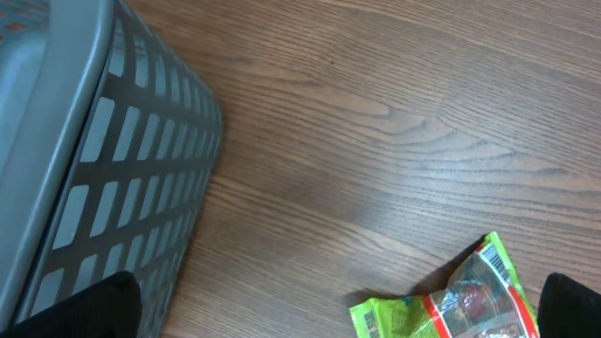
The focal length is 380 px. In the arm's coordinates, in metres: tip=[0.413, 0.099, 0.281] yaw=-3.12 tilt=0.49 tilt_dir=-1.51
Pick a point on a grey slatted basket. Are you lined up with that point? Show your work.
Grey slatted basket: pixel (105, 143)
Going straight down, the gripper lands at: (339, 205)
Gap right in the image ≈ -0.097 m
Gap up in the image ≈ 0.042 m
Image right, in the arm's axes = (cos(yaw), sin(yaw)) = (cos(-3.12), sin(-3.12)) = (-1.000, -0.022)
Image up, in the arm's axes = (-sin(yaw), cos(yaw)) = (0.022, -1.000)
Move = gap right × image right + gap up × image up = -0.097 × (-1.000, -0.022) + 0.042 × (0.022, -1.000) = (0.098, -0.040) m
Goal = tip + move = (0.413, 0.099) + (0.098, -0.040) = (0.511, 0.059) m
Distance to move = √(0.098² + (-0.040)²) = 0.106 m
Lined up (within 0.02 m)? 0.106 ≥ 0.02, so no
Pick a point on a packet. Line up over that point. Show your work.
Packet: pixel (464, 328)
Going straight down, the gripper lands at: (339, 205)
Gap right in the image ≈ 0.114 m
Gap up in the image ≈ -0.105 m
Image right, in the arm's axes = (cos(yaw), sin(yaw)) = (cos(-3.12), sin(-3.12)) = (-1.000, -0.022)
Image up, in the arm's axes = (-sin(yaw), cos(yaw)) = (0.022, -1.000)
Move = gap right × image right + gap up × image up = 0.114 × (-1.000, -0.022) + (-0.105) × (0.022, -1.000) = (-0.116, 0.102) m
Goal = tip + move = (0.413, 0.099) + (-0.116, 0.102) = (0.297, 0.201) m
Distance to move = √((-0.116)² + 0.102²) = 0.154 m
Lined up already (within 0.02 m)? 0.154 ≥ 0.02, so no
